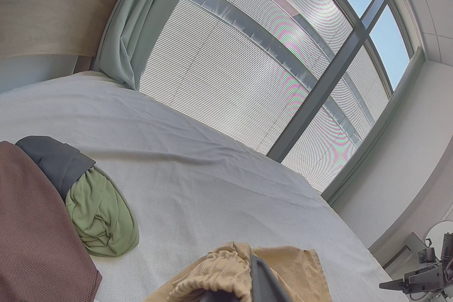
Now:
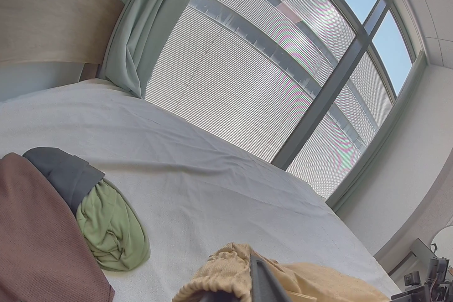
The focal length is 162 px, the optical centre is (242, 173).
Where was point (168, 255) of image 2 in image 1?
[157, 242]
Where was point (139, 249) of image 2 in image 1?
[127, 235]
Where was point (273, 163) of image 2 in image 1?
[269, 155]
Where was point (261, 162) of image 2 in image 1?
[256, 154]
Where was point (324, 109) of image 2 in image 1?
[320, 102]
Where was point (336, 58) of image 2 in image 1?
[334, 51]
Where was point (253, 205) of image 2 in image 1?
[246, 196]
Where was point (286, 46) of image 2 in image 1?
[283, 39]
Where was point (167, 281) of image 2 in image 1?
[155, 267]
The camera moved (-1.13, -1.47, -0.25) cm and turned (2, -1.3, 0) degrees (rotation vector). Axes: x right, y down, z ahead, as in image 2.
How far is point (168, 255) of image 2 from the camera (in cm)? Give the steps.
Same point in image 1: (157, 242)
Lens distortion: too large to triangulate
Estimated depth ~ 23.4 cm
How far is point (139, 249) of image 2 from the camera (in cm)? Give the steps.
Same point in image 1: (127, 235)
Lens distortion: too large to triangulate
Estimated depth ~ 19.3 cm
